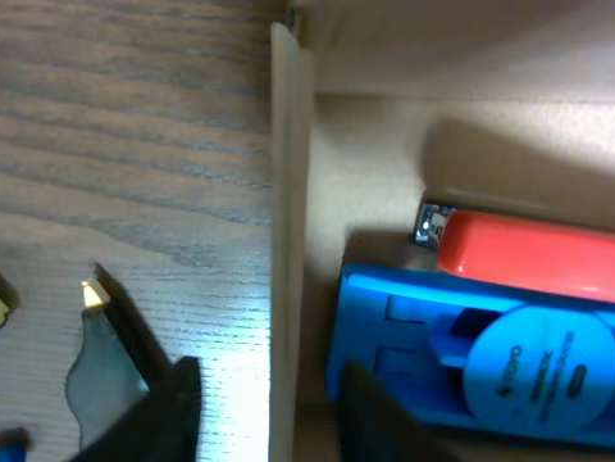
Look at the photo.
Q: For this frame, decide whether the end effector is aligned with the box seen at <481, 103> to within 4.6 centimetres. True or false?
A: false
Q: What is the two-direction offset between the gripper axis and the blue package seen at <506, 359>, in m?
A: The gripper should go 0.084 metres to the right and 0.030 metres down.
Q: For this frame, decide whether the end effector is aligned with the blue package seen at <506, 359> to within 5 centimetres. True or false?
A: false
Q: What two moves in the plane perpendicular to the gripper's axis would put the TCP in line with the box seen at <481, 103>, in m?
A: The alignment correction needed for the box seen at <481, 103> in the gripper's frame is 0.080 metres to the right and 0.048 metres up.
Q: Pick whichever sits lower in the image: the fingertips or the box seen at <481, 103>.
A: The fingertips are lower in the image.
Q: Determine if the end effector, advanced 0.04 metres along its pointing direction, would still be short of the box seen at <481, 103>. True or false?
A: true
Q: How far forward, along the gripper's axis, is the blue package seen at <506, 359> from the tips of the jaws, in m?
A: Something like 0.038 metres.
